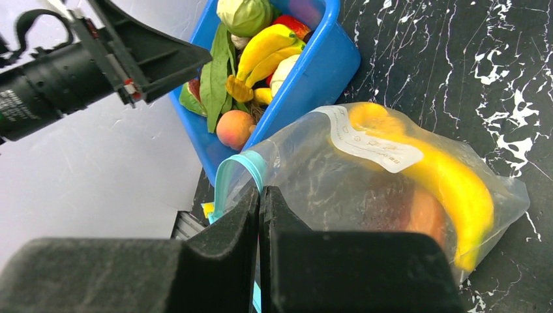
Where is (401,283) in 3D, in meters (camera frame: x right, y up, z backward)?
(0.014, -0.014, -0.030)

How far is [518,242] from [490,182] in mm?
59

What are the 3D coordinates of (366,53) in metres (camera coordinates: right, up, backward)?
(0.137, 0.162, -0.432)

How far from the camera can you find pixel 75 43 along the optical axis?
0.27 meters

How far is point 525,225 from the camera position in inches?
10.19

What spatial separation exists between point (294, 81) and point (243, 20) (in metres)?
0.21

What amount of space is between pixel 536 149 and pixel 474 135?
0.05m

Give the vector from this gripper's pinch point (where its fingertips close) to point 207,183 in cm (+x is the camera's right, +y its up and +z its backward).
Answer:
(-16.1, -4.2, -54.5)

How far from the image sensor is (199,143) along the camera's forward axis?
1.618 feet

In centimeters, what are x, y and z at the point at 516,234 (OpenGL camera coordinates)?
(22.4, -7.0, -26.1)

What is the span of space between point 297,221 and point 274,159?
7.7 cm

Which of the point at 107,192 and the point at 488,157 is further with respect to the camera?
the point at 107,192

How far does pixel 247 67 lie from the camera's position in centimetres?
51.9

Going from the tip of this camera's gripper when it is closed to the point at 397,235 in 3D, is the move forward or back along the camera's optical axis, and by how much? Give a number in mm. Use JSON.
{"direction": "back", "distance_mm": 115}

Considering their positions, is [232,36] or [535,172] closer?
[535,172]

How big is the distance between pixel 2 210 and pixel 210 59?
1.726 feet

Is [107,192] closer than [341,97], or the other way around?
[341,97]

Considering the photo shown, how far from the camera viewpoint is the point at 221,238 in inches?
3.24

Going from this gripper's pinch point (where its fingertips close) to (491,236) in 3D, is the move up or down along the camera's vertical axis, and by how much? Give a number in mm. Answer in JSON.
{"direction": "down", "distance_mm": 53}

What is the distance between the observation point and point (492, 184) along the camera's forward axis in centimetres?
27.3

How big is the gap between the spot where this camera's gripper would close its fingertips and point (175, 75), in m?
0.19

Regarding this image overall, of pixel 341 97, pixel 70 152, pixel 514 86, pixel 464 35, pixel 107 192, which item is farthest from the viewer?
pixel 107 192

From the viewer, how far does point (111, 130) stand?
2.009ft

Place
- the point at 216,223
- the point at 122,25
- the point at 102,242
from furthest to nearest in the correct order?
the point at 122,25 > the point at 216,223 > the point at 102,242

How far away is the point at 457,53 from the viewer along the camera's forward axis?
335 mm

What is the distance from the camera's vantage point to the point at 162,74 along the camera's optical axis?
0.911 feet

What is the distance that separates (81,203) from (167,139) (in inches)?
8.92
